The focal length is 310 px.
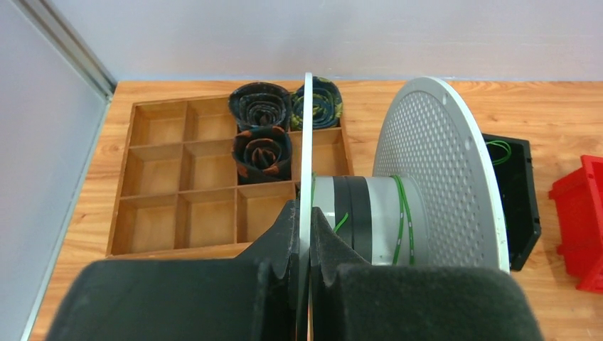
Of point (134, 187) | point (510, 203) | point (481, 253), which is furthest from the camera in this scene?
point (134, 187)

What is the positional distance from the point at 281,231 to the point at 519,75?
66.5 centimetres

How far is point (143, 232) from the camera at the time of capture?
459 millimetres

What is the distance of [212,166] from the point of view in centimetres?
50.7

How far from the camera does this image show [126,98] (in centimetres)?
57.6

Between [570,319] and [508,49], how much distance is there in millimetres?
429

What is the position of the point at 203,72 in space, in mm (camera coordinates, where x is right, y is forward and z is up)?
(-198, 582, 193)

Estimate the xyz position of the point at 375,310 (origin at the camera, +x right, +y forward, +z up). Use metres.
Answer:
(0.007, 0.031, -0.014)

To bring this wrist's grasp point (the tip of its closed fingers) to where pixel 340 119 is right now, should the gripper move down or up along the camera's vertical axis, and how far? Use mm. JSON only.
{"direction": "up", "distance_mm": 105}

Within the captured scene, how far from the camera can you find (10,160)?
0.42 meters

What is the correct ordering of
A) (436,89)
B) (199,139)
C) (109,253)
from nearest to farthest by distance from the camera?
(436,89) < (109,253) < (199,139)

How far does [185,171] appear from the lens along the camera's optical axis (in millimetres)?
475

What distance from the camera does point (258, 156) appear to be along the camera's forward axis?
46.9cm

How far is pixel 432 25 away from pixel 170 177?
488 millimetres

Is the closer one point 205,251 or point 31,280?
point 205,251

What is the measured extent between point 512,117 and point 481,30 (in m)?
0.17

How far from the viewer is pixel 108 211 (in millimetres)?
479

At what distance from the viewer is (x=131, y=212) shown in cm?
45.9

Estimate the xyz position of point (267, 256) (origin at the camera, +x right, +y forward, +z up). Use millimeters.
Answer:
(-11, 84, -23)

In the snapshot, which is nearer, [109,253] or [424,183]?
[424,183]

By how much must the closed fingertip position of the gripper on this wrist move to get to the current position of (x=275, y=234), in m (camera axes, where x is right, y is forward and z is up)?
(-0.010, -0.047, -0.002)

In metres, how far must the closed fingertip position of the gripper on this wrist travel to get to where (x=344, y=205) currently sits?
0.02

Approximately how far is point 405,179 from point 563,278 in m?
0.43

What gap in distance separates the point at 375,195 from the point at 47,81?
567mm

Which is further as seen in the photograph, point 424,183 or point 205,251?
point 205,251

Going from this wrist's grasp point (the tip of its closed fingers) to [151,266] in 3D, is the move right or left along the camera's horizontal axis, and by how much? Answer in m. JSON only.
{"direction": "left", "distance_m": 0.017}

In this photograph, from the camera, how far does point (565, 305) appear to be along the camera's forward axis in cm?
41.6
